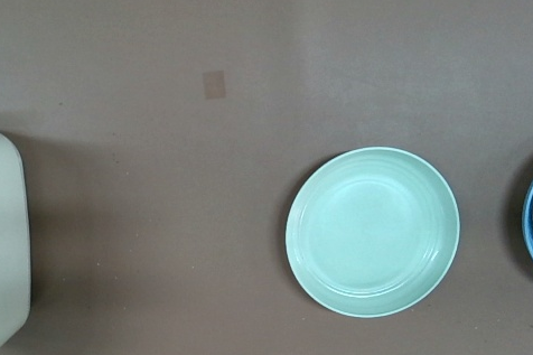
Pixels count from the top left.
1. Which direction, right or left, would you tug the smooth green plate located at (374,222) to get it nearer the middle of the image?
left
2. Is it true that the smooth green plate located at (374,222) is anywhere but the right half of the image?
no
